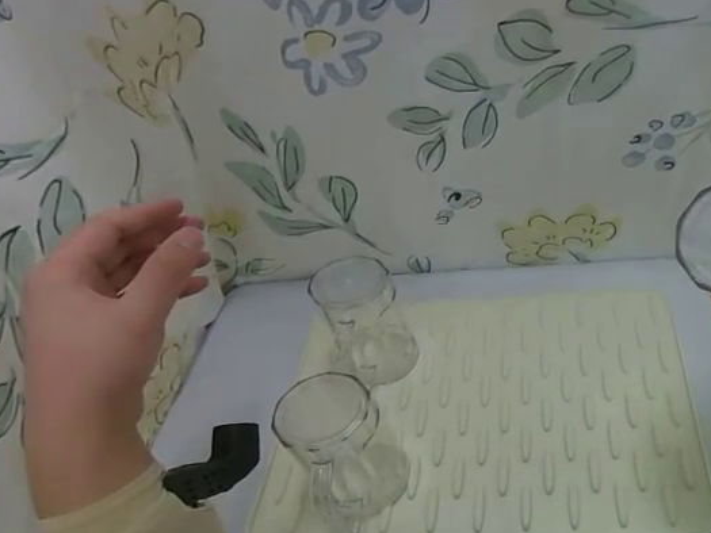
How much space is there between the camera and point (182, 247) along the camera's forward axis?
0.403m

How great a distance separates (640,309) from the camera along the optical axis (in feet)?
2.096

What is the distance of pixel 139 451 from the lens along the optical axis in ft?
1.359

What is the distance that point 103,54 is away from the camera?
59.9 cm

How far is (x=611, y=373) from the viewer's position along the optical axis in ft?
1.934

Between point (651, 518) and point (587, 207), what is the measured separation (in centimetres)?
35.0

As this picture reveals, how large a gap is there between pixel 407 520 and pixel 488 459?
8.9cm

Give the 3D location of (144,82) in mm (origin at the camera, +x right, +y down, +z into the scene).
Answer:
(-166, -167, 587)

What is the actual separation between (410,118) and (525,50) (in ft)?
0.443

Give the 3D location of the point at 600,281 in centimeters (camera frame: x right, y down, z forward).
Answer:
(27.9, 1.9, 69.4)

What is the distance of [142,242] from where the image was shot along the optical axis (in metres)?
0.456

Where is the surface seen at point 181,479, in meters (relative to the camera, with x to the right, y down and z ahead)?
(-0.099, 0.141, 0.414)

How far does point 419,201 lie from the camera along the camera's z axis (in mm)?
695

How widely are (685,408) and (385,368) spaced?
30.0 centimetres

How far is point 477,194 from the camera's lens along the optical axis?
2.170 ft

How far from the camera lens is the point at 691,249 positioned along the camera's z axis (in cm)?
32.5

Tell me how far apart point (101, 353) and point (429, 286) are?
0.439 meters

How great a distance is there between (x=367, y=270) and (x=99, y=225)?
23.2cm
